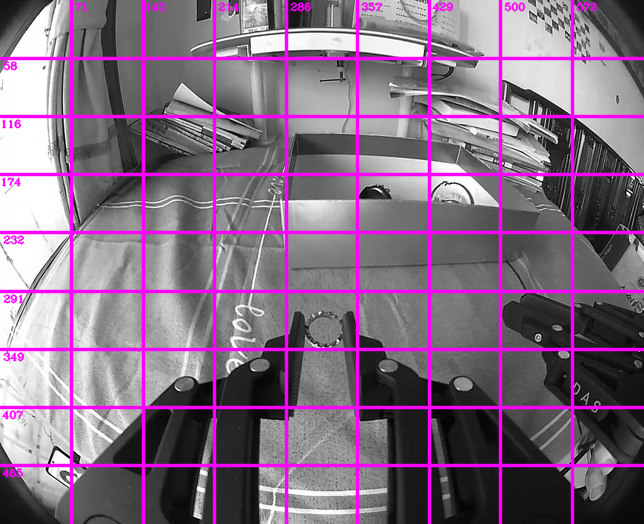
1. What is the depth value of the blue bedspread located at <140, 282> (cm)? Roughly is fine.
21 centimetres
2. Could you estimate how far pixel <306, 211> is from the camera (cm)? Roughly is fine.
19 centimetres
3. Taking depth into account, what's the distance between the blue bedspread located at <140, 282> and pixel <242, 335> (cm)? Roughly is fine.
14 centimetres
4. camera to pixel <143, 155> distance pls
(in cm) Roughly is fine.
46 centimetres
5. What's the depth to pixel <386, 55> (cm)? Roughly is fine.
26 centimetres
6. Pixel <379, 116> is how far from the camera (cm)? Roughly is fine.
57 centimetres
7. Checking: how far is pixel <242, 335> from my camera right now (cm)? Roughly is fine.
18 centimetres
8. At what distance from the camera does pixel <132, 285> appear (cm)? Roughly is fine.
21 centimetres
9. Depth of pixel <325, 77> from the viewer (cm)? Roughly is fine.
50 centimetres
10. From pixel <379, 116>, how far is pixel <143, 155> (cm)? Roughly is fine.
62 centimetres
